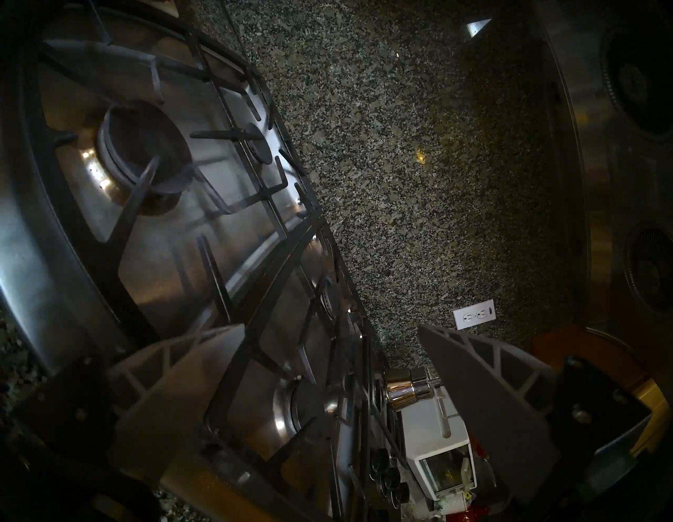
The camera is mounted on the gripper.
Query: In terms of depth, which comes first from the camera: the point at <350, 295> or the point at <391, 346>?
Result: the point at <350, 295>
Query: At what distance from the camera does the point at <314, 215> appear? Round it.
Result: 49 cm
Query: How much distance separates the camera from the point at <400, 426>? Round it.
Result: 60 cm
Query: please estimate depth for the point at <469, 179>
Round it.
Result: 55 cm
